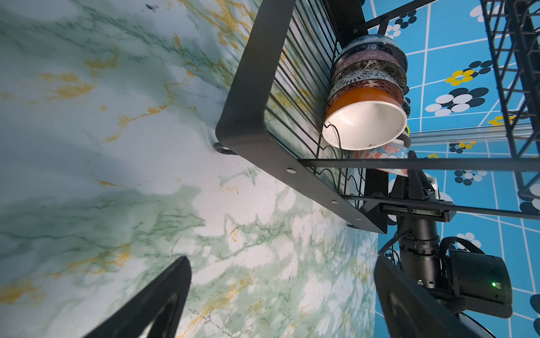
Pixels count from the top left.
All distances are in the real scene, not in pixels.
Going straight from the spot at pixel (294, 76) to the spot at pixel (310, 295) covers 309 mm.
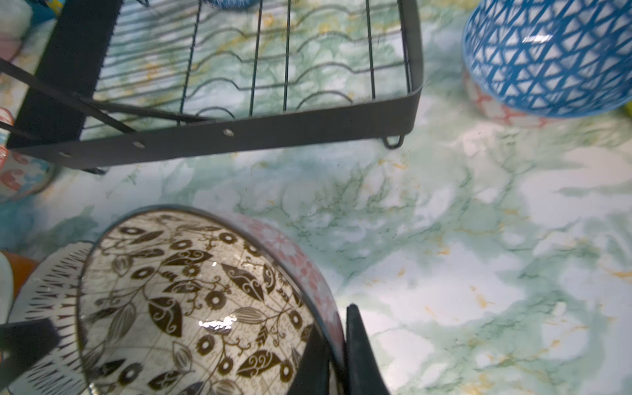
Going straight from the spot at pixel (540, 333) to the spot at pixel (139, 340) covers 250 mm.
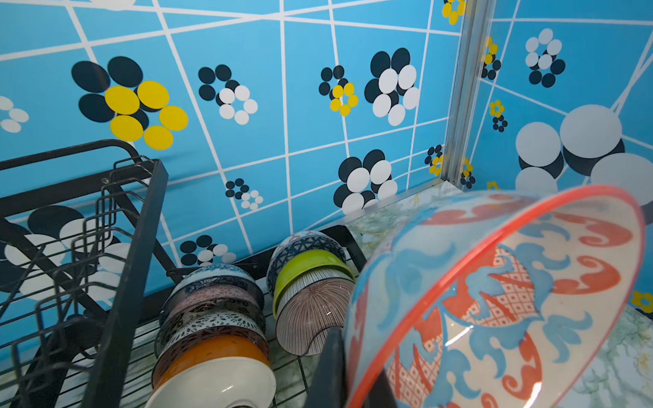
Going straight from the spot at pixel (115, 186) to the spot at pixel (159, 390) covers 185 mm.
